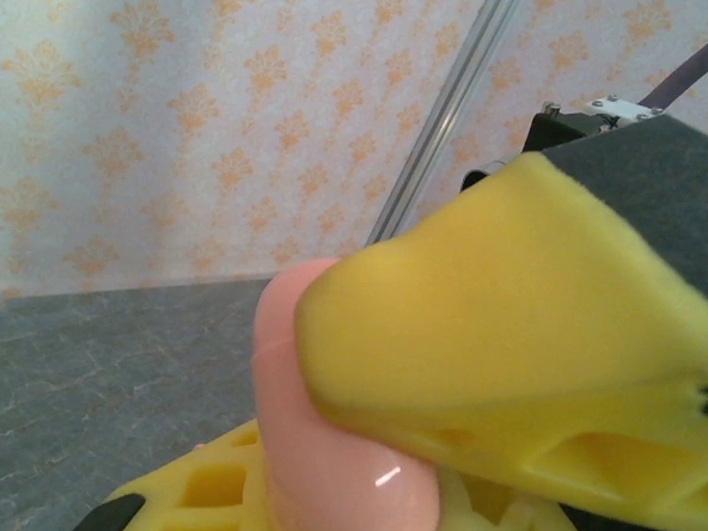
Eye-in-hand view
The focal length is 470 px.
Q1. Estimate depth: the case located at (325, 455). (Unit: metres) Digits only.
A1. 0.052

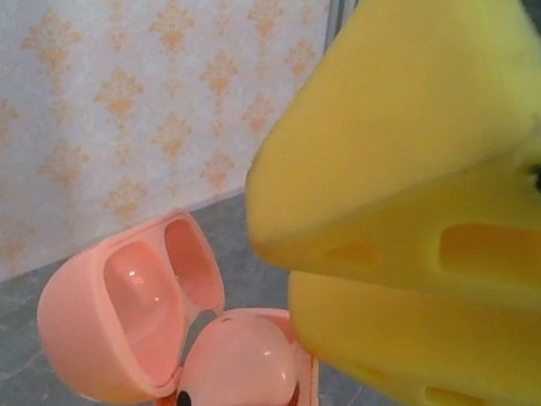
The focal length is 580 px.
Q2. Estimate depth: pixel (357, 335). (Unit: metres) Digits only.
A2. 0.087

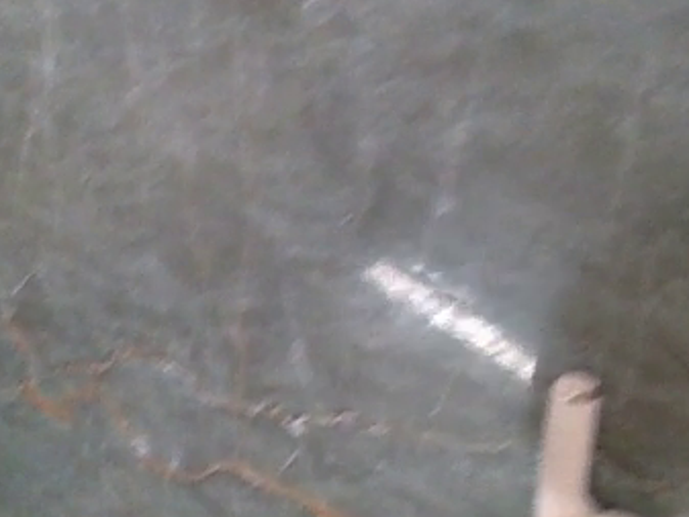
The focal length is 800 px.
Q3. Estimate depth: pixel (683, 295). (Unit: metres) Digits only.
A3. 0.095

